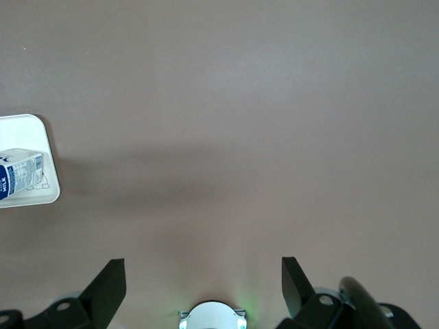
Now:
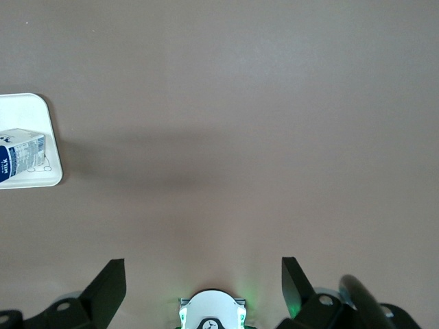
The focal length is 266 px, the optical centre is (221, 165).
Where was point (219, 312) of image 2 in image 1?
[219, 323]
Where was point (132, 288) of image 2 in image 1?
[131, 302]
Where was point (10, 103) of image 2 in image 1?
[9, 124]
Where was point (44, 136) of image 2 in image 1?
[41, 155]
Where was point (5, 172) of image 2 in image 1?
[3, 190]
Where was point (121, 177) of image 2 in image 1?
[117, 191]
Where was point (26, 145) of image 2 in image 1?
[24, 164]
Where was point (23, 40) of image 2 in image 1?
[21, 64]
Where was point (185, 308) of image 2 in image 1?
[185, 321]
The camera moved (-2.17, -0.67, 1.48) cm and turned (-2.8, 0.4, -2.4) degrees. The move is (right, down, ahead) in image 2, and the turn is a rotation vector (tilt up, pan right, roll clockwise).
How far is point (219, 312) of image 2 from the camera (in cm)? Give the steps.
Match in image 1: (219, 323)
Lens distortion: small
Without the rotation = (219, 323) rotated by (2.8, -0.4, 2.4) degrees = (211, 306)
Disparity in x = 211 - 219 = -8 px, too small to triangulate
Depth: about 67.8 cm
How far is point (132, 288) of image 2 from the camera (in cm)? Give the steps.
Match in image 1: (131, 302)
Lens distortion: small
Without the rotation = (131, 302) rotated by (2.8, -0.4, 2.4) degrees = (126, 282)
Disparity in x = 126 - 132 = -6 px, too small to triangulate
Depth: about 73.0 cm
